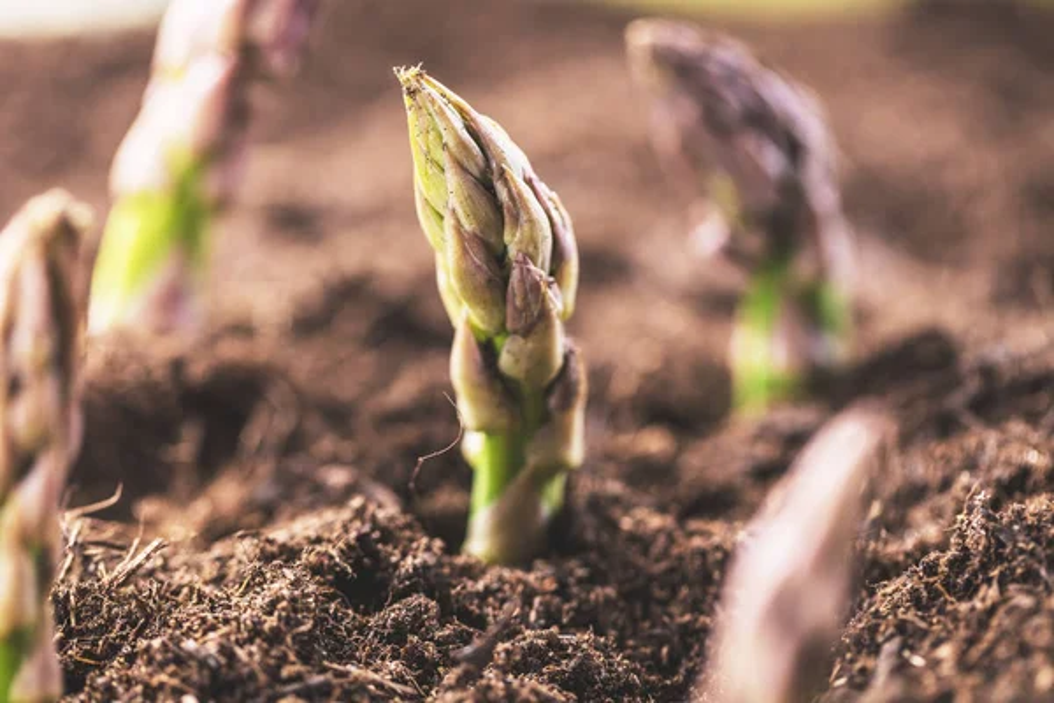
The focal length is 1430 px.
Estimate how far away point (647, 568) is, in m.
0.203
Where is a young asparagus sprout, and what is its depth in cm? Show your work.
Location: (501, 315)
Edges: (445, 86), (540, 547)
Span in pixels = sqrt((540 - 445)**2 + (547 - 86)**2) = 471 px
Real span ~ 6.2 cm
Depth = focal length * real span / span in pixels = 1430 * 6.2 / 471 = 18.8 cm
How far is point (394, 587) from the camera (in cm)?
18.9
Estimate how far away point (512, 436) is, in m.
0.196
